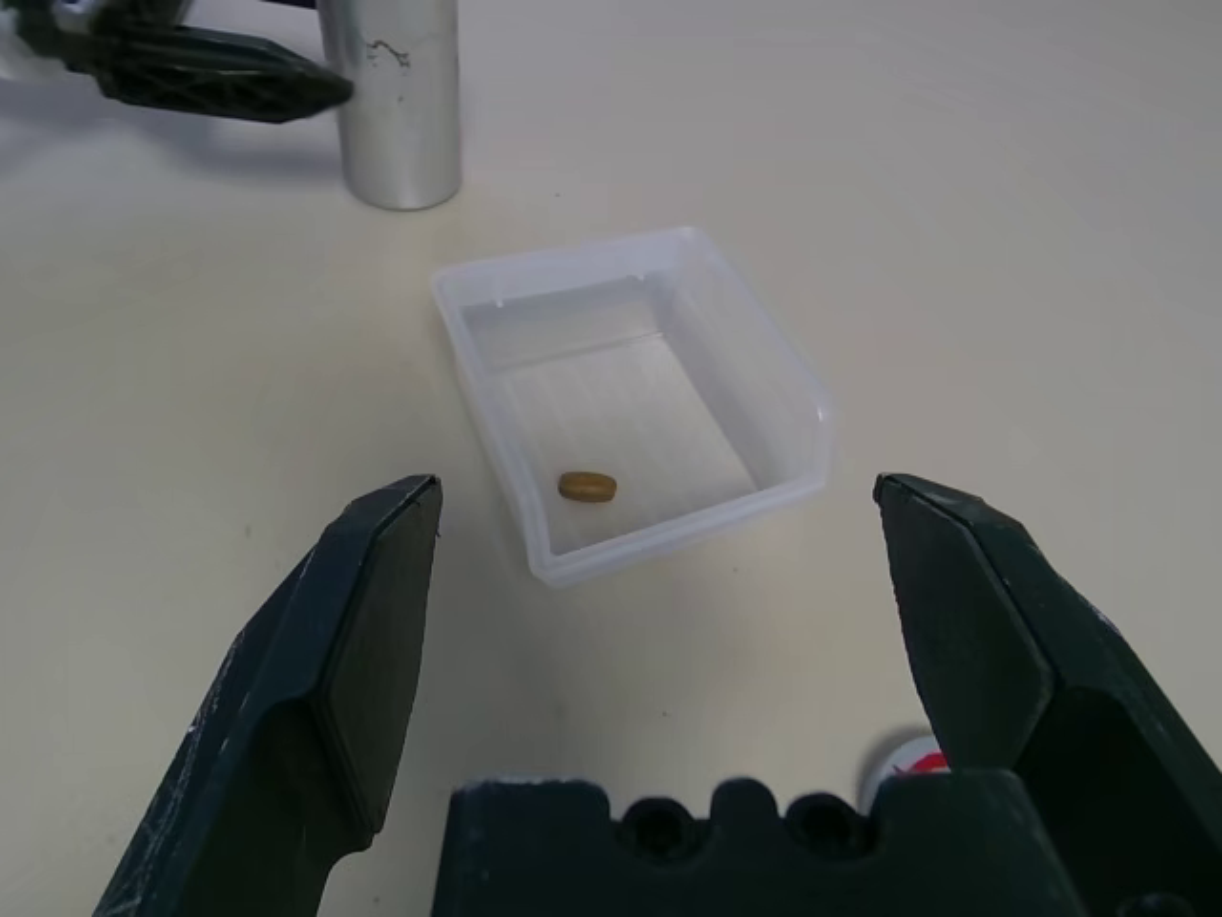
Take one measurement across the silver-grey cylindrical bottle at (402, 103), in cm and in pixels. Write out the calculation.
True size ≈ 4.8 cm
Endpoints: (344, 105), (458, 102)
Size in the image = √((458 - 344)² + (105 - 102)²) = 114 px
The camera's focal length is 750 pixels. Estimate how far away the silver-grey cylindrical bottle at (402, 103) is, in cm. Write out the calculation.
Depth = focal length × true size / size in the image = 750 × 4.8 / 114 = 31.6 cm
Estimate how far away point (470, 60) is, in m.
0.454
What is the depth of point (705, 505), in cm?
25.9
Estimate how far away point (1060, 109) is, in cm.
51.4
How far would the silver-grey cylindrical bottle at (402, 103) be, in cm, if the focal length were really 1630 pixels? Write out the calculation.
Depth = focal length × true size / size in the image = 1630 × 4.8 / 114 = 68.6 cm
